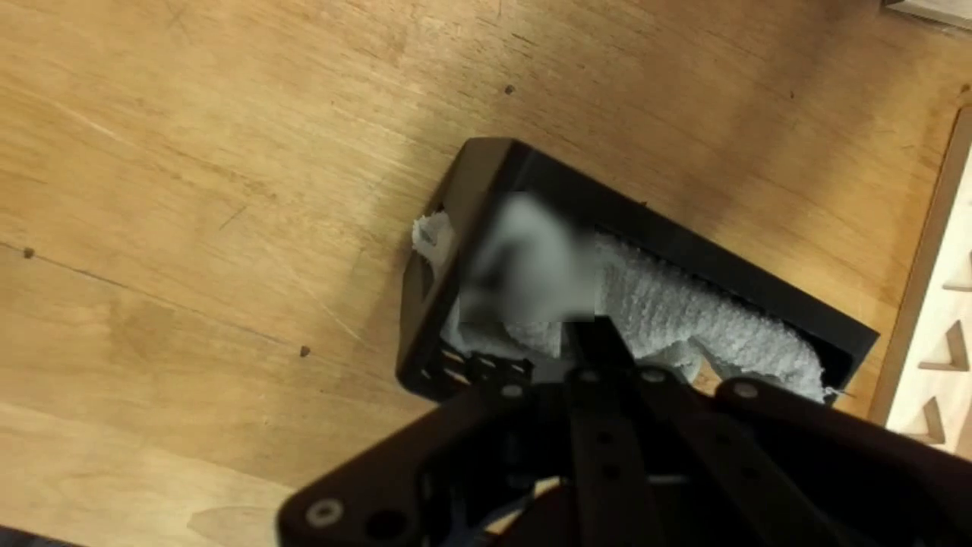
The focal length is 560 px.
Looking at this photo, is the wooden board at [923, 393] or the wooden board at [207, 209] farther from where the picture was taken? wooden board at [923, 393]
